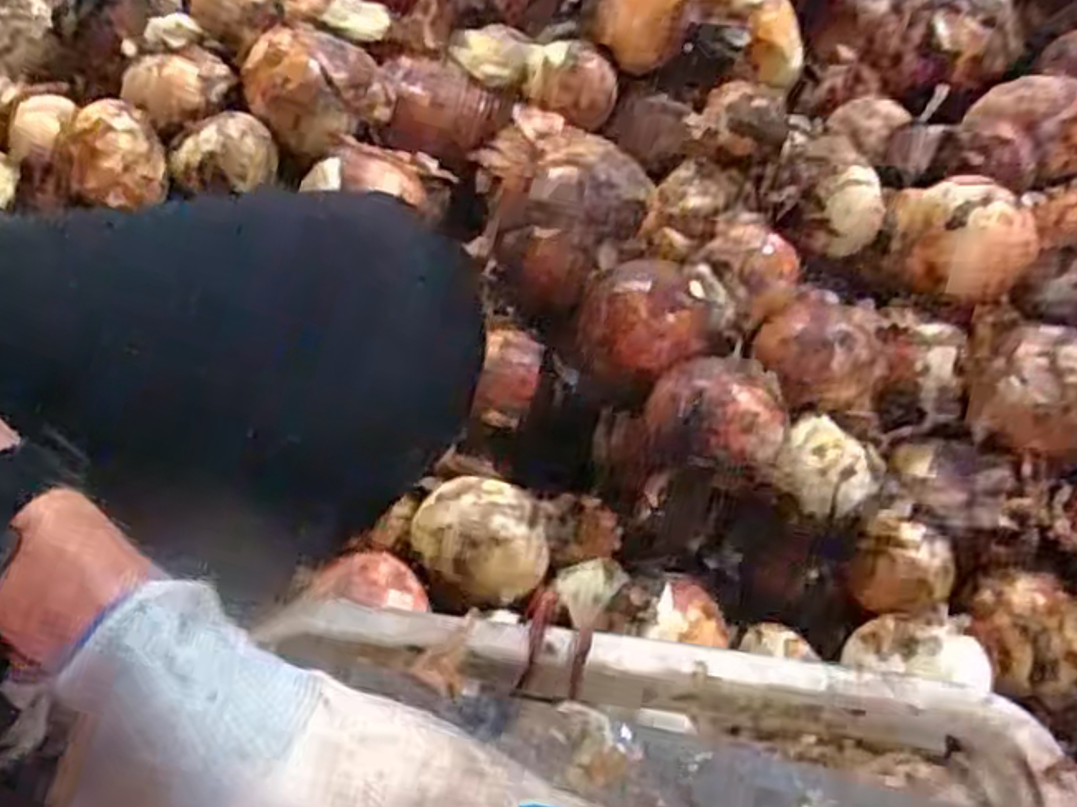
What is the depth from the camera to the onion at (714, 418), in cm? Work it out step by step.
Edge pixels: (640, 416), (788, 416)
True size across the line of sight ≈ 9.3 cm
Size in the image = 788 - 640 = 148 px
Focal length ≈ 1070 px
Distance = focal length × true size / size in the image = 1070 × 9.3 / 148 = 67.2 cm
